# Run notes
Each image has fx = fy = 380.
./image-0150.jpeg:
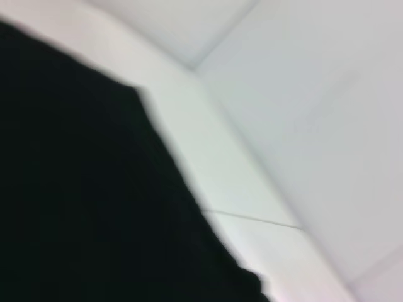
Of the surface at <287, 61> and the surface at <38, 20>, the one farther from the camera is the surface at <287, 61>.
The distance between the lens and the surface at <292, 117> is 0.945 m.
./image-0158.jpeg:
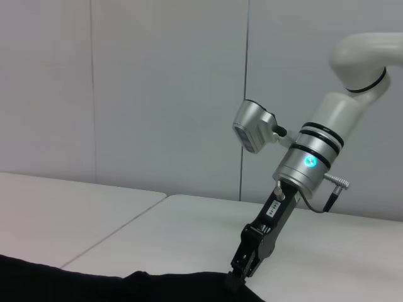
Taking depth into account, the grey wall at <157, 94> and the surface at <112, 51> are 0.148 m apart.
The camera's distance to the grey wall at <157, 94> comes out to 0.901 m.
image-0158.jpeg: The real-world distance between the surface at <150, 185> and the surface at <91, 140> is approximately 0.188 m.
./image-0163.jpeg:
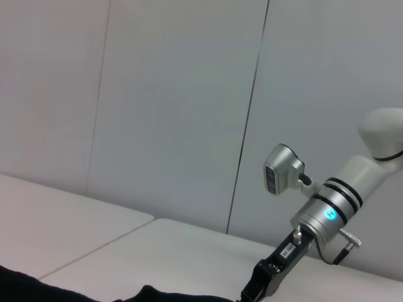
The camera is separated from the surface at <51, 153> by 0.992 m.
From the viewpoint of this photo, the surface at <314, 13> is 0.807 m away.
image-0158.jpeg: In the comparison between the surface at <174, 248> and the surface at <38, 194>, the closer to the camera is the surface at <174, 248>.
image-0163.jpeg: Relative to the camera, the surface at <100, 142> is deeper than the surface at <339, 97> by 0.149 m.
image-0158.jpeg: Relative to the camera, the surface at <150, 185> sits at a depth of 0.948 m.
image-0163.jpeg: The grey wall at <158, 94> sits 0.907 m from the camera.
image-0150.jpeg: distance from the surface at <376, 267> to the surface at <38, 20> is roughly 0.810 m
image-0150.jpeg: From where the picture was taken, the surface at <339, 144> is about 0.878 m away.
